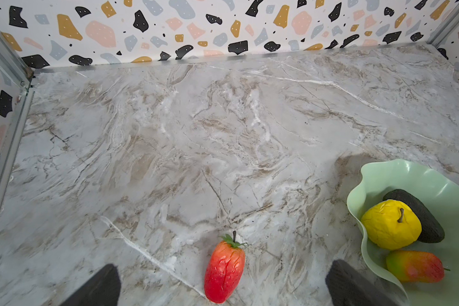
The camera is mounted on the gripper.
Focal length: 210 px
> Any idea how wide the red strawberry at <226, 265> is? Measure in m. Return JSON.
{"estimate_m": 0.046}
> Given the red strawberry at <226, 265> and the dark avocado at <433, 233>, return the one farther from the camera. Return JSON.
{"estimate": "dark avocado"}
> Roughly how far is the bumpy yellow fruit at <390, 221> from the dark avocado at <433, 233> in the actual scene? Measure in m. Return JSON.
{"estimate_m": 0.085}
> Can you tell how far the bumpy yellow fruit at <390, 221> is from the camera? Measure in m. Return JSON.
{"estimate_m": 0.312}
